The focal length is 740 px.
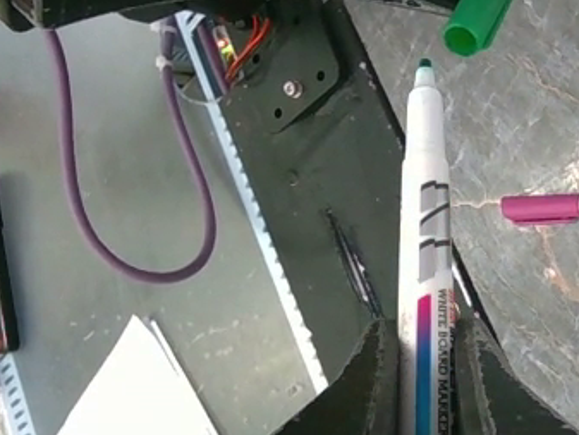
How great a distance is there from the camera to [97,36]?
0.621 metres

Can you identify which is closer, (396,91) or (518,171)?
(518,171)

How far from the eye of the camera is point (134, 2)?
0.664 feet

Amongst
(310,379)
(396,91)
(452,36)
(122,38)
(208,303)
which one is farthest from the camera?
(122,38)

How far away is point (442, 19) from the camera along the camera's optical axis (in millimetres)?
393

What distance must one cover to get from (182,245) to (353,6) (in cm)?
21.2

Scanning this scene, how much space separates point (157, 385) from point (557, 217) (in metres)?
0.344

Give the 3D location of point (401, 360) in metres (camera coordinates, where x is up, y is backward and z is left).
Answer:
(-0.024, -0.123, -0.019)

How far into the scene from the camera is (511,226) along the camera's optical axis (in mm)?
364

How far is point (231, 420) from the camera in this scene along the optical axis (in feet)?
1.690

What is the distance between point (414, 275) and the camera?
5.39 inches

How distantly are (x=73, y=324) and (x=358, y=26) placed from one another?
366 millimetres

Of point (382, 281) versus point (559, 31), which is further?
point (382, 281)

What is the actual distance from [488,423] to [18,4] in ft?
0.518

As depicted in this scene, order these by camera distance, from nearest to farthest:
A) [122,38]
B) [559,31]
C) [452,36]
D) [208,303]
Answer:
[452,36] → [559,31] → [208,303] → [122,38]

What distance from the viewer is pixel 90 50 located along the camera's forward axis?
2.058ft

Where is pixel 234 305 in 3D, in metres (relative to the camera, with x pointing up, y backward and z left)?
(-0.059, -0.510, 0.034)

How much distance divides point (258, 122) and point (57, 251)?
263mm

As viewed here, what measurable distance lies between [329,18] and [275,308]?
0.597 ft

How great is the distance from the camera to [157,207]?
1.867 ft

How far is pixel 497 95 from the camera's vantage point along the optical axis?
36.9 cm

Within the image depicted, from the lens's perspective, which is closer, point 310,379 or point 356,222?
point 356,222

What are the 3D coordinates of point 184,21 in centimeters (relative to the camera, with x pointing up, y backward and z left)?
(13.5, -54.1, 6.8)
